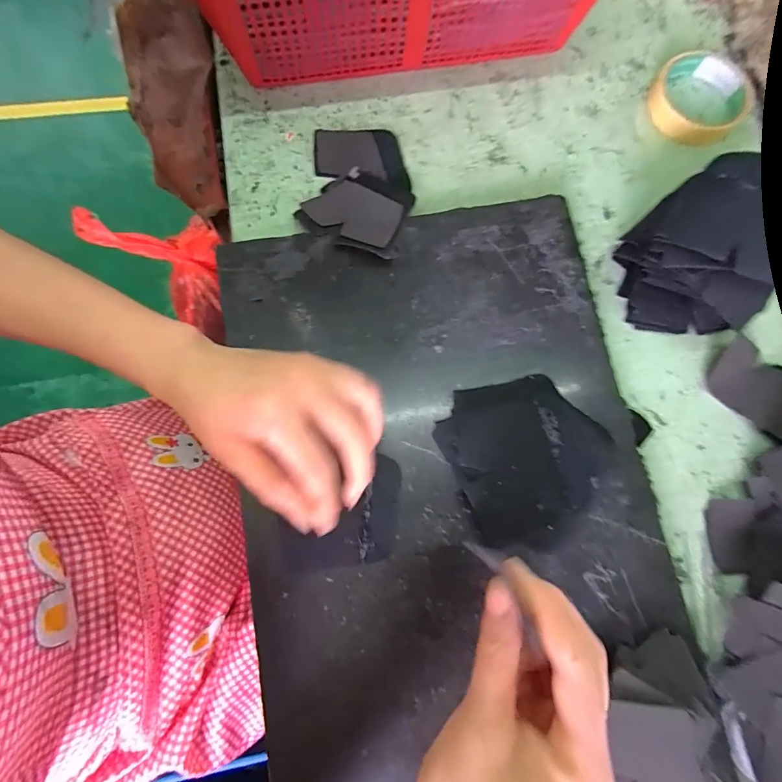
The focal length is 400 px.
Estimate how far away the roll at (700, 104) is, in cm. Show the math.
Edge pixels: (646, 98), (753, 98)
Actual size ≈ 10.2 cm
Apparent size = 753 − 646 = 107 px
Distance from the camera = focal length × actual size / apparent size = 400 × 10.2 / 107 = 38.1 cm
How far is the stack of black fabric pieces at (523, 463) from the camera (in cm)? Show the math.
Edge pixels: (434, 441), (613, 441)
Actual size ≈ 12.6 cm
Apparent size = 613 − 434 = 179 px
Distance from the camera = focal length × actual size / apparent size = 400 × 12.6 / 179 = 28.2 cm
